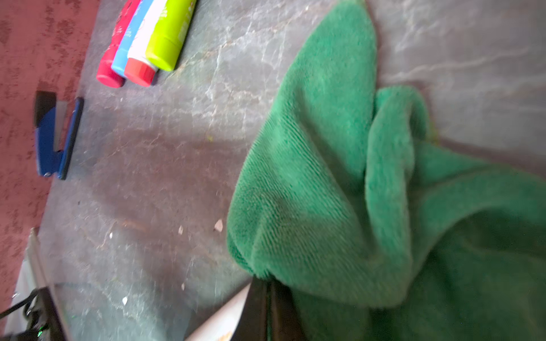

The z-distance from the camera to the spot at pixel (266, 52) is 15.1 cm.
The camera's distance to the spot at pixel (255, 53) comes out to 15.7 cm.
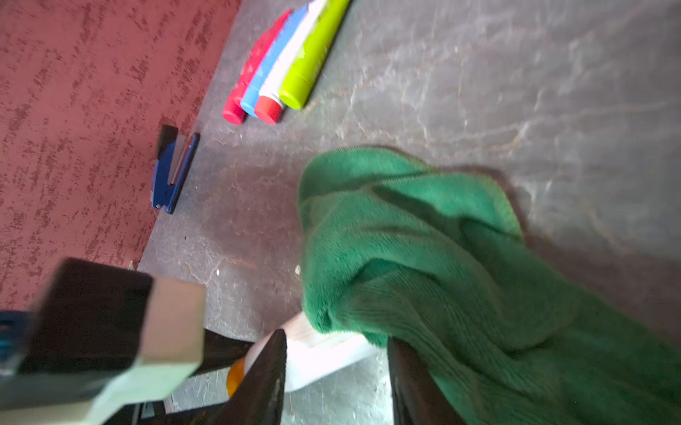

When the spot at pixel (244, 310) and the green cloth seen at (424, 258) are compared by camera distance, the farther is the spot at pixel (244, 310).
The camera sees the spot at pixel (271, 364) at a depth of 7.5 cm.
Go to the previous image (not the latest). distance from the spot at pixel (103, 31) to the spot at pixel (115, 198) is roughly 34.1 cm
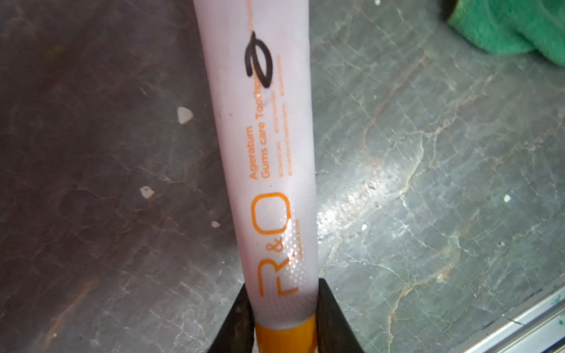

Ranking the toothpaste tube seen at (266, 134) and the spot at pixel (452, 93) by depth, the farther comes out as the spot at pixel (452, 93).
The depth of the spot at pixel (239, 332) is 6.9 cm.
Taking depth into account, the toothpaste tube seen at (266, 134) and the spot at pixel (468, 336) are 20.8 cm apart.
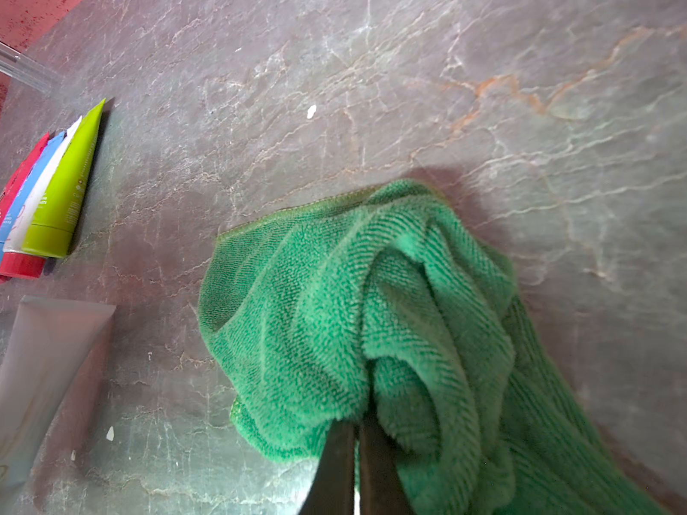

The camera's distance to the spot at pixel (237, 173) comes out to 19.2 cm.
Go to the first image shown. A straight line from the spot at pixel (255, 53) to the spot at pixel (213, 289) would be 17.7 cm long.
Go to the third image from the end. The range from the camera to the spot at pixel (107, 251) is 52.9 cm.
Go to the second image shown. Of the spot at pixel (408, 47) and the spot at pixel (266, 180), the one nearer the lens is the spot at pixel (408, 47).
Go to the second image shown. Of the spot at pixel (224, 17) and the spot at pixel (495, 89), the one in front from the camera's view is the spot at pixel (495, 89).
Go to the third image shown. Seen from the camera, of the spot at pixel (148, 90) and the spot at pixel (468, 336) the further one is the spot at pixel (468, 336).
